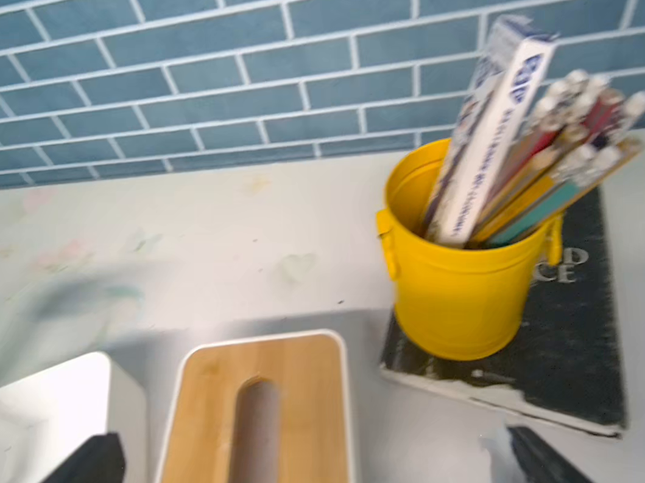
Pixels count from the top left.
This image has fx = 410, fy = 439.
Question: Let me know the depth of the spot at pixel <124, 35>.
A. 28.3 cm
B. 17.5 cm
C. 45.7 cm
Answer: C.

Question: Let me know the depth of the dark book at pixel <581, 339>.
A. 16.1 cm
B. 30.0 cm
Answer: B.

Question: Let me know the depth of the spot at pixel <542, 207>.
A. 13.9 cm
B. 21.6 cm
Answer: B.

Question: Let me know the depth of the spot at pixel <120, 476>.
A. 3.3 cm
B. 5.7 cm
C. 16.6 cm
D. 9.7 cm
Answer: D.

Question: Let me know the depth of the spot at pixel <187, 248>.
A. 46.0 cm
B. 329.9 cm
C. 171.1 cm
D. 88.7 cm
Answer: A.

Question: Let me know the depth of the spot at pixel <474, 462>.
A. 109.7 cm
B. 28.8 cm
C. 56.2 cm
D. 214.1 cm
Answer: B.

